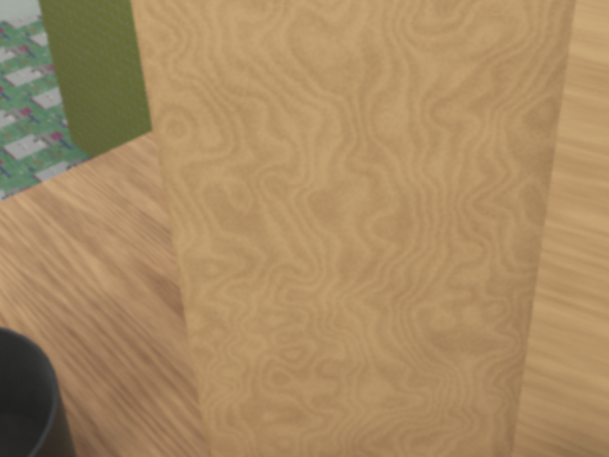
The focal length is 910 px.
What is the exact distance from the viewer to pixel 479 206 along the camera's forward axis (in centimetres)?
49.9

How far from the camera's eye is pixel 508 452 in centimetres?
63.5

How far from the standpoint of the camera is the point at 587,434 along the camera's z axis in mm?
576

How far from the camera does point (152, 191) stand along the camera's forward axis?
36.46 inches

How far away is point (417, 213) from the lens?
0.502m
